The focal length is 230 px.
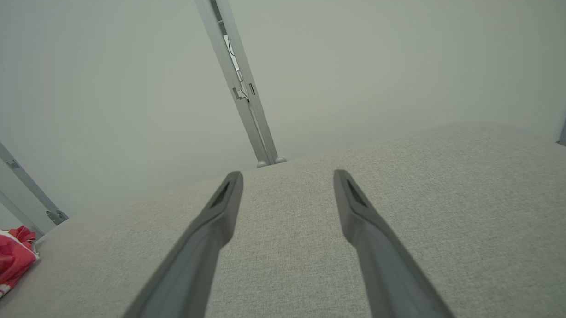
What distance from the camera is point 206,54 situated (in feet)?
2.114

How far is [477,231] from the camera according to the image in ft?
0.741

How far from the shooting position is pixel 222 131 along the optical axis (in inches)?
29.65

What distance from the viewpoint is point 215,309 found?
229mm

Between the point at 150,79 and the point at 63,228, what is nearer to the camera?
the point at 63,228

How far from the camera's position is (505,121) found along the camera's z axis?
2.235ft

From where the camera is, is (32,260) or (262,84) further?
(262,84)

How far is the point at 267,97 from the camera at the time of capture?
0.694 meters

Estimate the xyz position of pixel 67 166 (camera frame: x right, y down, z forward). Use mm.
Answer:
(-848, 29, 857)

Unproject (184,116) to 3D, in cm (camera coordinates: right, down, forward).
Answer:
(-32.1, -13.8, 73.4)

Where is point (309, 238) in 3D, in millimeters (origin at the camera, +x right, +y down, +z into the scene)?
(32, 96, 274)

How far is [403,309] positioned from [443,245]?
21.6 centimetres

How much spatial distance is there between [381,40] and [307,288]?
0.633m

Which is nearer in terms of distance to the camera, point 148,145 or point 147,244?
point 147,244

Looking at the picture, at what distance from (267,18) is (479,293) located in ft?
2.187

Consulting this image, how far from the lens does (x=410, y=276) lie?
0.202 ft

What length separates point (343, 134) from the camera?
2.413 ft

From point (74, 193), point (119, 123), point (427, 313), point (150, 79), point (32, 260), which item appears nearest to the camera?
point (427, 313)

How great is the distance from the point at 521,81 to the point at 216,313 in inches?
36.54

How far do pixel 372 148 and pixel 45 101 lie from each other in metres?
1.037

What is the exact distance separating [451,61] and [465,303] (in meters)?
0.664

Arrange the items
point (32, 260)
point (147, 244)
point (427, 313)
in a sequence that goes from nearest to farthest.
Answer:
1. point (427, 313)
2. point (147, 244)
3. point (32, 260)

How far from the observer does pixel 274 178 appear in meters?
0.426
